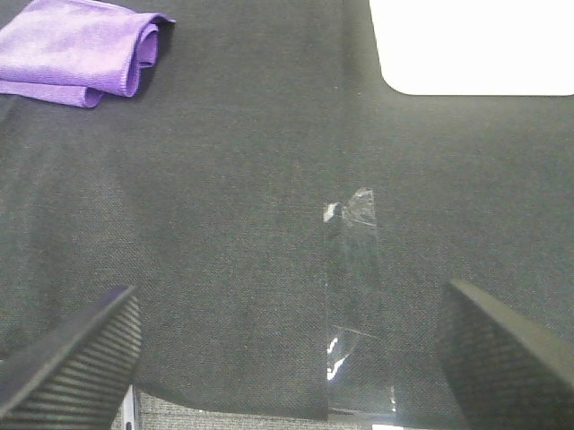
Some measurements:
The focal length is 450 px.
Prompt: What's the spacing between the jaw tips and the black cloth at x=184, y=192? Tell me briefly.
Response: 29 centimeters.

